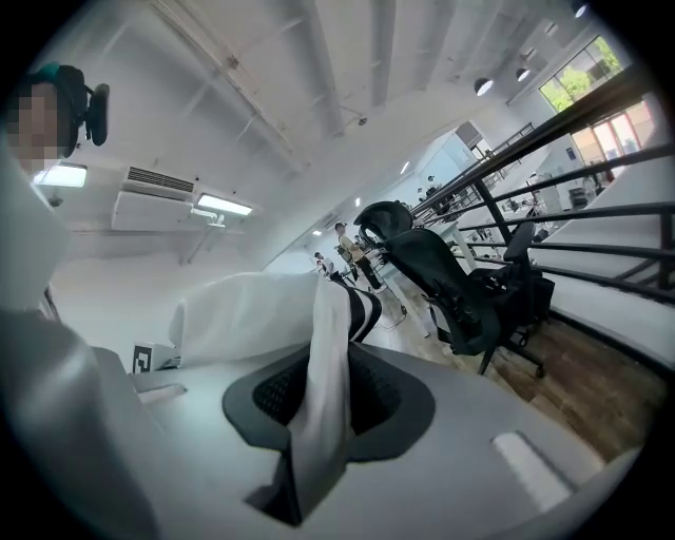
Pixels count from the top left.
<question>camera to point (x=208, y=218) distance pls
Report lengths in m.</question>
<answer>2.029 m.</answer>
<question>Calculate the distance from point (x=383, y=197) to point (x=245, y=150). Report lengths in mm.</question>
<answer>It's about 5527 mm.</answer>
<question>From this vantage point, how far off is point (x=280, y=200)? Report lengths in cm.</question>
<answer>378.2 cm.</answer>
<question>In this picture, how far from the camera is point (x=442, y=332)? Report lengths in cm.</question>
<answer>Somewhere near 71.3 cm.</answer>
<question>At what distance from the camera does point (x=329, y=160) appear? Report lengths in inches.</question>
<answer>It's 138.9 in away.</answer>
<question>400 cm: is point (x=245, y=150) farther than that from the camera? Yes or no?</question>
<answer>no</answer>
